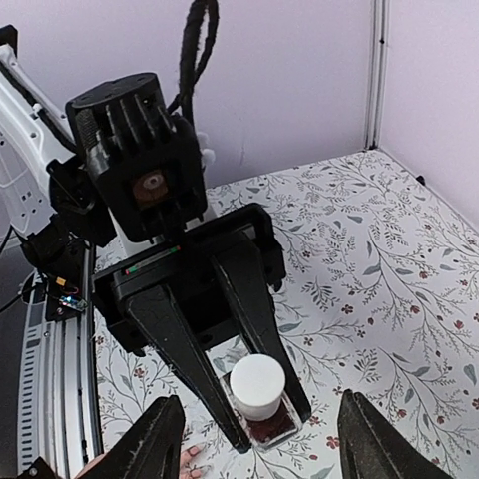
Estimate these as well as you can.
Tell me whether the hand should shift up or down, as the wrist camera sees it, to point at the white cap.
(A) down
(B) up

(B)

What's the range from the camera to the white cap?
(A) 17 cm
(B) 9 cm
(C) 58 cm
(D) 31 cm

(B)

